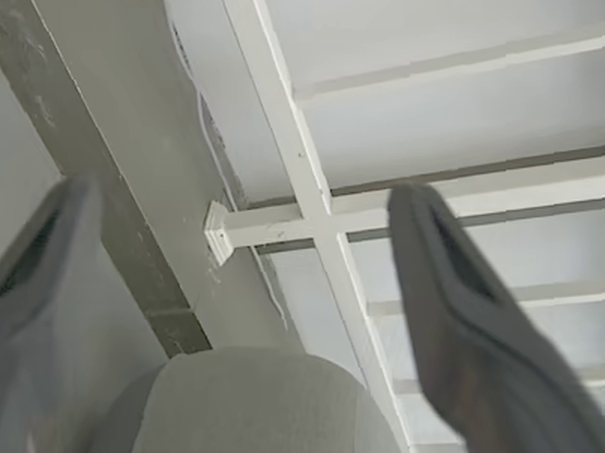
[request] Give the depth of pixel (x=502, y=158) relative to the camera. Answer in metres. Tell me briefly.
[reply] From where the picture was taken, pixel (x=502, y=158) is about 1.169 m away.
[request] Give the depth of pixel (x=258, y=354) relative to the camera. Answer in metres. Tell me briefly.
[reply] From where the picture was taken, pixel (x=258, y=354) is about 0.783 m away.
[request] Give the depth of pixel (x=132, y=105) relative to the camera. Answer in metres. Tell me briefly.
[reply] From where the picture was taken, pixel (x=132, y=105) is about 0.880 m away.
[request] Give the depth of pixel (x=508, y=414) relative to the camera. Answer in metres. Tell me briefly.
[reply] From where the picture was taken, pixel (x=508, y=414) is about 0.069 m away.
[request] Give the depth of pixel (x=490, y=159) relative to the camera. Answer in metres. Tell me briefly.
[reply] From where the picture was taken, pixel (x=490, y=159) is about 1.175 m away.
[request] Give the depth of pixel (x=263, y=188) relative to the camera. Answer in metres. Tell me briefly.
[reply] From where the picture was taken, pixel (x=263, y=188) is about 1.220 m away.
